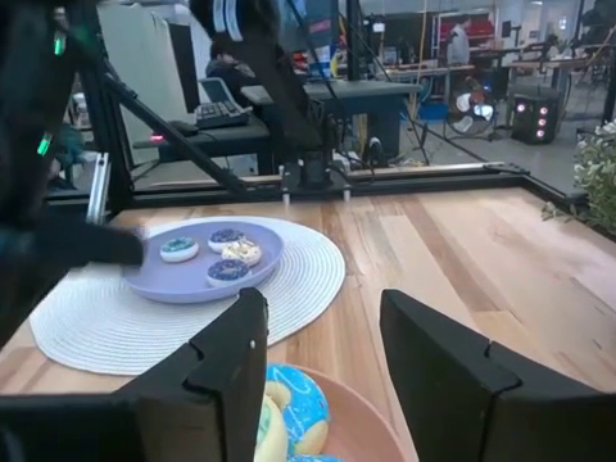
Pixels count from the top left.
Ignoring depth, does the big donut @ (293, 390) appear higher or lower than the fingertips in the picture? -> In the picture, the big donut @ (293, 390) appears lower than the fingertips.
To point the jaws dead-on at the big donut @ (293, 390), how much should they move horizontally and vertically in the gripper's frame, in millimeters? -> Go 6 mm left and 134 mm down.
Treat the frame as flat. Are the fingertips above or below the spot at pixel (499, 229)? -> The fingertips appear below the spot at pixel (499, 229) in the frame.
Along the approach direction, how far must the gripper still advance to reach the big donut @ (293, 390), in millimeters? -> Roughly 121 mm ahead of the tips.
